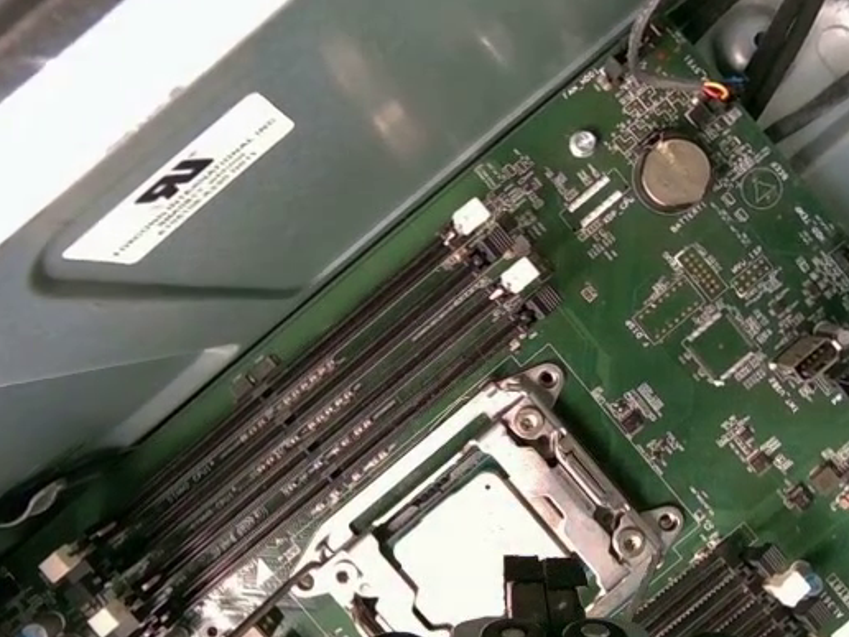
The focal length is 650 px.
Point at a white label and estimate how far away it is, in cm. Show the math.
Location: (254, 125)
Opposite edges: (95, 260), (276, 107)
Apparent size = sqrt((276 - 95)^2 + (260 - 107)^2) = 237 px
Physical size: about 3.0 cm
Depth = focal length * physical size / apparent size = 650 * 3.0 / 237 = 8.2 cm
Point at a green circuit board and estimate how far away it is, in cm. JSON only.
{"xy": [667, 333], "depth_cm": 19.3}
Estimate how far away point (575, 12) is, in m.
0.145
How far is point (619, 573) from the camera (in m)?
0.188
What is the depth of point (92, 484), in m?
0.192
